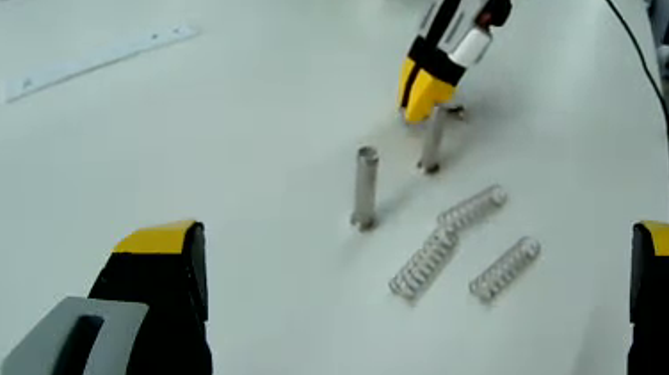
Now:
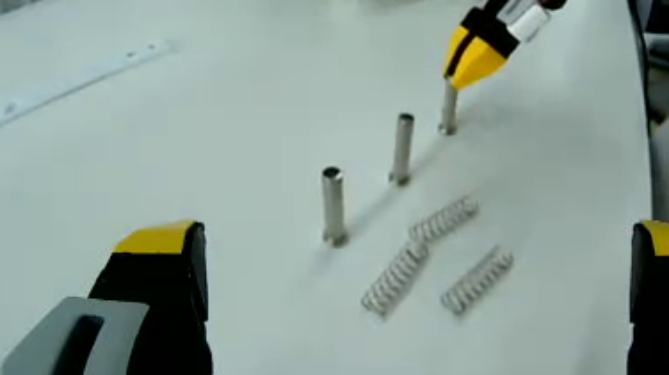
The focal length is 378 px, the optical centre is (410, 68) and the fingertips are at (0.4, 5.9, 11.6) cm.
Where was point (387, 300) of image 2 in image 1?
[415, 285]
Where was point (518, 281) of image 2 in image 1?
[543, 272]
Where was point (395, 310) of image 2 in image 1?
[423, 295]
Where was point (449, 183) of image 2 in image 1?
[477, 173]
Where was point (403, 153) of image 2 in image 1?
[433, 142]
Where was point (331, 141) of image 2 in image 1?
[358, 128]
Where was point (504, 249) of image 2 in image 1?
[532, 239]
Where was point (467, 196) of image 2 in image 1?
[495, 186]
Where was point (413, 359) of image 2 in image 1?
[440, 345]
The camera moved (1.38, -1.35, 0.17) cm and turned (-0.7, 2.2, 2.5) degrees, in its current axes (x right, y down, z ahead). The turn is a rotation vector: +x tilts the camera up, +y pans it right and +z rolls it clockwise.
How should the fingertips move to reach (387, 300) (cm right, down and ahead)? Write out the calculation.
Match in image 1: (415, 285)
Lens distortion: too large to triangulate
Estimated depth ≈ 18.6 cm
Right of the camera ≈ -1.3 cm
Down from the camera ≈ 13.2 cm
Offset = (right, down, depth) - fingertips = (-1.3, 13.2, 18.6) - (0.4, 5.9, 11.6) = (-1.7, 7.3, 7.0) cm
Between the fingers? no
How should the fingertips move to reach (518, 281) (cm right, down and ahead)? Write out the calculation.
Match in image 1: (543, 272)
Lens distortion: too large to triangulate
Estimated depth ≈ 20.3 cm
Right of the camera ≈ 6.8 cm
Down from the camera ≈ 13.4 cm
Offset = (right, down, depth) - fingertips = (6.8, 13.4, 20.3) - (0.4, 5.9, 11.6) = (6.4, 7.5, 8.7) cm
Between the fingers? no
